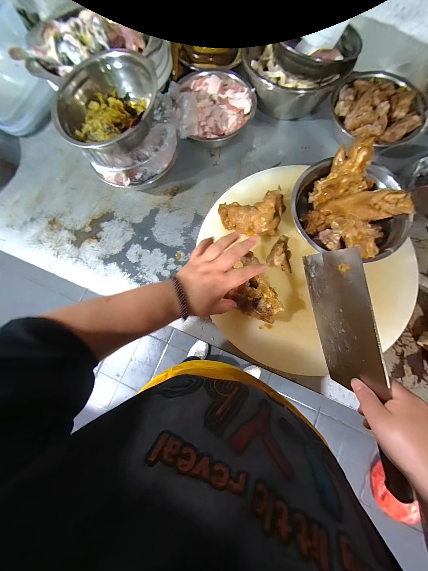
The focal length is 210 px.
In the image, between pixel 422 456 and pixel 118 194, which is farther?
pixel 118 194

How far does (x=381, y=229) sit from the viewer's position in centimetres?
37.9

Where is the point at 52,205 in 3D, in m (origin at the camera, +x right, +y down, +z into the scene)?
(-0.385, -0.191, 0.496)

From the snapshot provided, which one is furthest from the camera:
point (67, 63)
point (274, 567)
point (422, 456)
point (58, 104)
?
point (67, 63)

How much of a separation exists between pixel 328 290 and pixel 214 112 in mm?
465

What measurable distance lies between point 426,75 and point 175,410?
2.631ft

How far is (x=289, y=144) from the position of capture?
51.6 cm

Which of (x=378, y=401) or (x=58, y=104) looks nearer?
(x=378, y=401)

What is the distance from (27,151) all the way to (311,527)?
0.840 m

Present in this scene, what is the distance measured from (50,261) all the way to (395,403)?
0.652 m

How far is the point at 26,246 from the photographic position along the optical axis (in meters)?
0.475

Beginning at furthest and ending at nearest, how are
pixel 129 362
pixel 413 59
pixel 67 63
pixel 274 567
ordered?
pixel 129 362 > pixel 413 59 > pixel 67 63 > pixel 274 567

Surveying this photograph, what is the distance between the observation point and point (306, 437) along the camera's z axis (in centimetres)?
25.3

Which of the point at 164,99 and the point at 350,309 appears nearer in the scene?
the point at 350,309

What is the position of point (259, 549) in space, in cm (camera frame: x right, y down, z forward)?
(3.0, 17.1, 13.5)

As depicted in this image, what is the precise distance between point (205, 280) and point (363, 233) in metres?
0.272

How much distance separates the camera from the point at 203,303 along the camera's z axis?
0.282 meters

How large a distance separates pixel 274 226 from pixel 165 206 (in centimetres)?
26.0

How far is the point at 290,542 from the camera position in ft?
0.464

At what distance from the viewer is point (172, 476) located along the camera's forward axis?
0.149 m

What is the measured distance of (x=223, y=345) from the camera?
42.8 cm

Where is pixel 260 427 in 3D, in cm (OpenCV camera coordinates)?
(5.0, 15.1, 22.2)

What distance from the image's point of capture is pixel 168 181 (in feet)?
1.663
